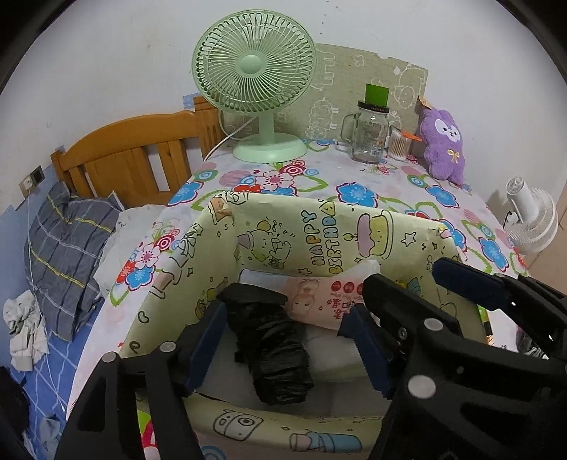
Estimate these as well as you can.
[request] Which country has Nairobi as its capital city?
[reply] Nairobi is the capital city of Kenya.
[request] Which is nearer to the camera, would you say: the point at (204, 228) or the point at (350, 148)? Format: JSON
[reply] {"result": "point at (204, 228)"}
[request] How far does the camera sit from the point at (200, 274), in centimetres? Format: JSON
[reply] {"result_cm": 14.3}
[request] Where along the depth axis is the green fan seen at (255, 81), counting from the camera, in centimetres? Format: JSON
[reply] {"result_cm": 27.9}
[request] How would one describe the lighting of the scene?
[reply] The scene is evenly and adequately lit, with objects clearly visible.
[request] what is the distance from camera to the wooden headboard seen at (124, 159) minus the distance to the pink tissue pack seen at (326, 301)
I need it in centimetres. Format: JSON
[reply] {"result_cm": 41.8}
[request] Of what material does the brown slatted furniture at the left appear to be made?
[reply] It appears to be made of wood.
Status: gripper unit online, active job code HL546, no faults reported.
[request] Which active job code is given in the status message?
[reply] HL546
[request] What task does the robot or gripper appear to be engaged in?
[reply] Picking items from a box
